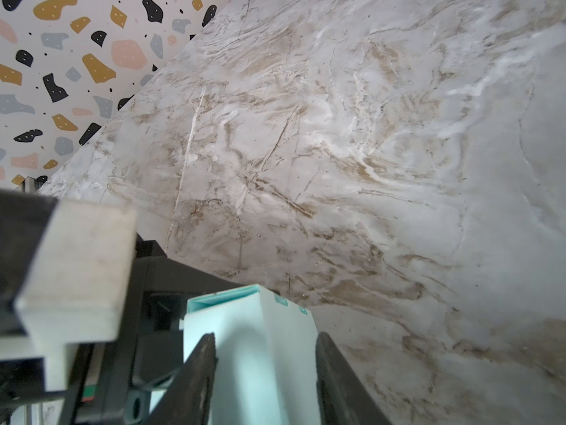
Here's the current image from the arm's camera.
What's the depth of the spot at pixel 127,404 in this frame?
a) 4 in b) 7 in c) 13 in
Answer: a) 4 in
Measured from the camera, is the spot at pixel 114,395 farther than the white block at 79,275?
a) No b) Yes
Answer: b) Yes
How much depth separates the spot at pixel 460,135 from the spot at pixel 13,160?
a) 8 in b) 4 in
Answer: a) 8 in
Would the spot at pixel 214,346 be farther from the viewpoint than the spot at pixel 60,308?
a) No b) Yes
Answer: b) Yes
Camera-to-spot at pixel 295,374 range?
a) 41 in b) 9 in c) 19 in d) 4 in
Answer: d) 4 in
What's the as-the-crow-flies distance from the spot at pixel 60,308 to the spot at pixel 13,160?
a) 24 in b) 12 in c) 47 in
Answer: a) 24 in
